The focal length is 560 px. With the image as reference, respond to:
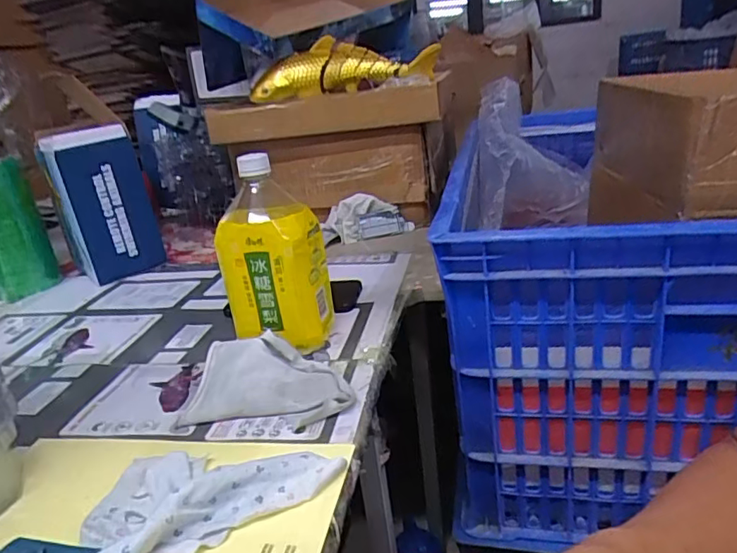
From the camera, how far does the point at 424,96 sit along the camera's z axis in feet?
2.764

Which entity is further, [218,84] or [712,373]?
[218,84]

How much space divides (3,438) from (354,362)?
0.955ft

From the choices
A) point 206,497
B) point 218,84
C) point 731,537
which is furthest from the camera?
point 218,84

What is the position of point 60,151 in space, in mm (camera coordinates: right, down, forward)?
(-417, -169, 754)

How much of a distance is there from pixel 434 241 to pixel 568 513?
409 millimetres

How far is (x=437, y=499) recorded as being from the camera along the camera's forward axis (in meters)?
0.925

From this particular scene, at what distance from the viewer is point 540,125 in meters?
1.247

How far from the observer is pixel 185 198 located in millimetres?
1098

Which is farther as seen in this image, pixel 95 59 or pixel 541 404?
pixel 95 59

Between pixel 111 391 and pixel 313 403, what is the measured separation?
0.221m

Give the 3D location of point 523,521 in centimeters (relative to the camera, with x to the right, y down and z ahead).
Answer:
(20.2, 32.0, 72.6)

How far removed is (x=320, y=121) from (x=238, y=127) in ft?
0.435

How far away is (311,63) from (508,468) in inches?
25.94

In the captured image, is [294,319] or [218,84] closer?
[294,319]

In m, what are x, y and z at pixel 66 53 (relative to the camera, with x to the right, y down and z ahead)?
(-0.580, -0.427, 1.070)

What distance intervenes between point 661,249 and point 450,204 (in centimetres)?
24.3

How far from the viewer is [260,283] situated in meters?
0.541

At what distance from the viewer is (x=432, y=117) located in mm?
867

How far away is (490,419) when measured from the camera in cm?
66.9

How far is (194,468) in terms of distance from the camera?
1.401 ft

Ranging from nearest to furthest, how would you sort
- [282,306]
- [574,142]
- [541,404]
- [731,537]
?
[731,537]
[282,306]
[541,404]
[574,142]

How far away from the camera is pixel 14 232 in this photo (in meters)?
0.831
